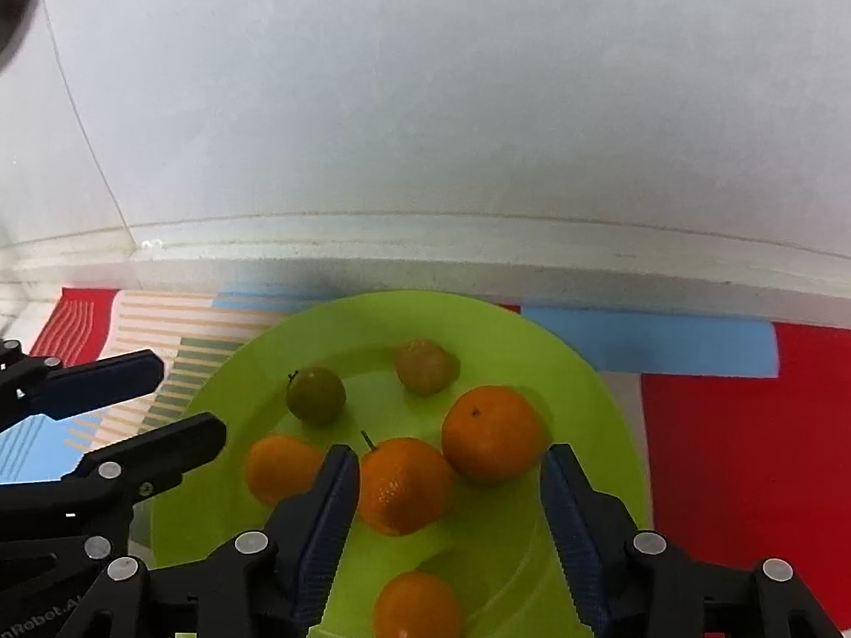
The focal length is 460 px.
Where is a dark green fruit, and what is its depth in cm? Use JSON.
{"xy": [316, 394], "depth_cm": 20.1}
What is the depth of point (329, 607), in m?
0.153
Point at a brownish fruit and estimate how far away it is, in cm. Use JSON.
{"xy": [424, 366], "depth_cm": 21.1}
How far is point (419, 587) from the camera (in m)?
0.137
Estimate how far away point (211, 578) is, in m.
0.061
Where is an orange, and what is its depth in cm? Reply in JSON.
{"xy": [280, 468], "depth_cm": 17.1}
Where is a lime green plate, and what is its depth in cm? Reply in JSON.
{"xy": [591, 430], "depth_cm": 18.9}
